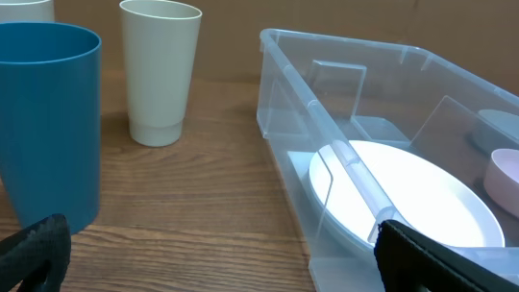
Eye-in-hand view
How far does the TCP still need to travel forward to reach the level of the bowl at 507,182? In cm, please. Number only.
20.7
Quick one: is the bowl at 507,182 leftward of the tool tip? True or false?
False.
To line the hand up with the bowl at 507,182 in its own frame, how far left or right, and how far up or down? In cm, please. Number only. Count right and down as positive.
31.2, 14.0
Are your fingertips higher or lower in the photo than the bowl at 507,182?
Lower.
